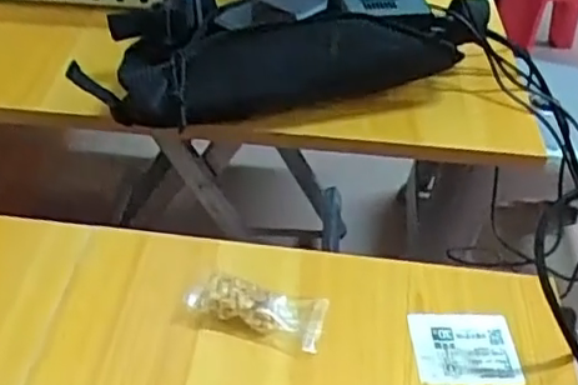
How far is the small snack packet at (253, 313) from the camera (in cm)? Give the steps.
Endpoints: (186, 294), (323, 330)
Physical size ≈ 8.1 cm
Apparent size = √((323 - 186)² + (330 - 294)²) = 142 px
Focal length ≈ 740 px
Depth = focal length × physical size / apparent size = 740 × 8.1 / 142 = 42.2 cm
